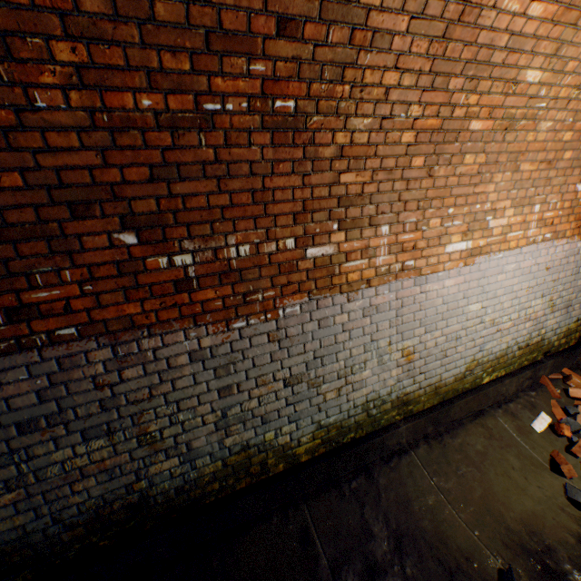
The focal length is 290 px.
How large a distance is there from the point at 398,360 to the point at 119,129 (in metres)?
3.00

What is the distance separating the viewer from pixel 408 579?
2248mm

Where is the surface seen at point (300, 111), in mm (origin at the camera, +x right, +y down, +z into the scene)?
(63, -1182, 1915)

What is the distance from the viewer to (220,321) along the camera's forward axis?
2227 mm

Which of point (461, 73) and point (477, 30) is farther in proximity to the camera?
point (461, 73)

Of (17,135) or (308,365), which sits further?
(308,365)

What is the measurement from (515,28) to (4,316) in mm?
3894

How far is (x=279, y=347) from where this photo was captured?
2467mm

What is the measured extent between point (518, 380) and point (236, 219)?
4112 mm

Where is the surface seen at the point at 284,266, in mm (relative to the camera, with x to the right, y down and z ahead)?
(-47, -193, 2326)

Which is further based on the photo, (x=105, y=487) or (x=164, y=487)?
(x=164, y=487)

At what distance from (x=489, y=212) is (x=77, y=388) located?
4.00m

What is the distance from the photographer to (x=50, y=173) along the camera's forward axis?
5.20 feet

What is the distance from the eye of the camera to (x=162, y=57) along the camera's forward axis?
149cm

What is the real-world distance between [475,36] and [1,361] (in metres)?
3.76

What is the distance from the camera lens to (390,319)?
9.46 ft

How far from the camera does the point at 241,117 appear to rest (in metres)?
1.80

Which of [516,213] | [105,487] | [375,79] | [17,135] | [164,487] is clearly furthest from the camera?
[516,213]

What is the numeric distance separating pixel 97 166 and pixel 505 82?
312 cm

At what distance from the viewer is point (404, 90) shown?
2.10 meters

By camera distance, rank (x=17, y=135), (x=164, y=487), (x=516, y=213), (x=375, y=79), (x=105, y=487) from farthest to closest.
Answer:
(x=516, y=213)
(x=164, y=487)
(x=105, y=487)
(x=375, y=79)
(x=17, y=135)

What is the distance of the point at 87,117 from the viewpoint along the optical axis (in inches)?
60.0

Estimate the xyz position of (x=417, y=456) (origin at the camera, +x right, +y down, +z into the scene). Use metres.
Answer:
(1.32, 1.73, 3.03)
